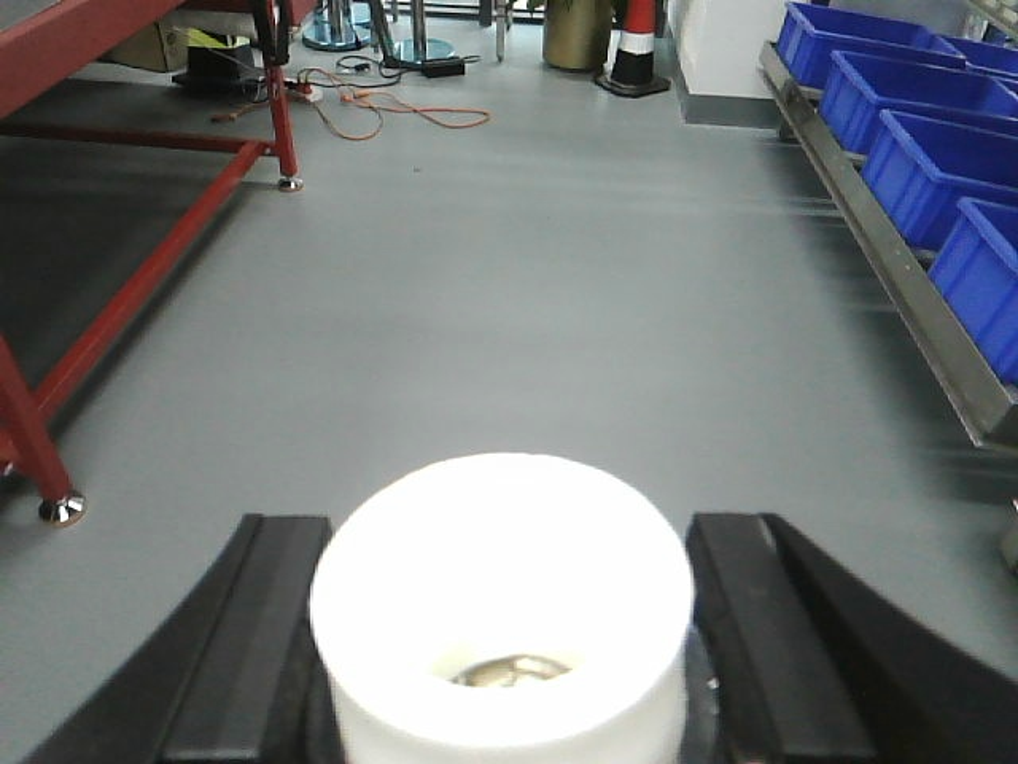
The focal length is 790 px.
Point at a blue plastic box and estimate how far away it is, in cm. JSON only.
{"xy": [818, 23], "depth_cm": 257.2}
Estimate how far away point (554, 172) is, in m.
2.672
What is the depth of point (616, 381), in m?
1.855
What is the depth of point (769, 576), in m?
0.114
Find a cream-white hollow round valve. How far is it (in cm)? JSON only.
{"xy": [485, 561], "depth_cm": 11.8}
